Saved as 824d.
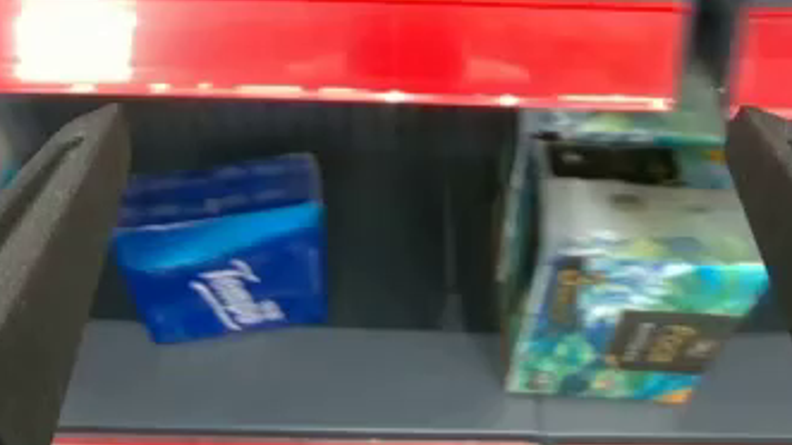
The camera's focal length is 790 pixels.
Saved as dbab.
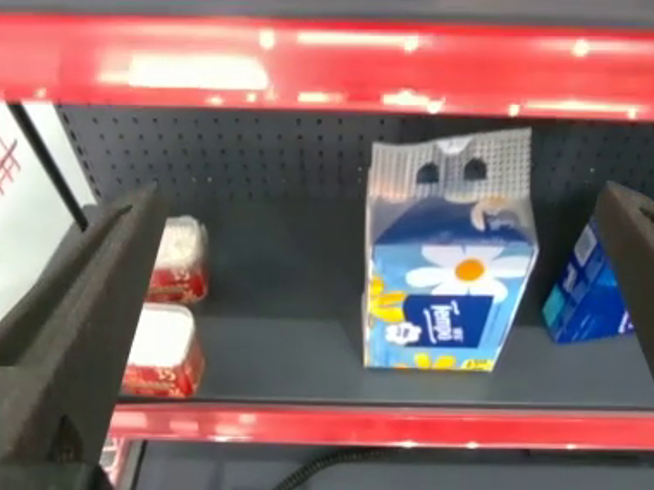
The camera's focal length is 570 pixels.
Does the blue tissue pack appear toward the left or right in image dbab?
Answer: Right
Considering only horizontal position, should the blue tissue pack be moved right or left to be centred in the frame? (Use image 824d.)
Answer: Right
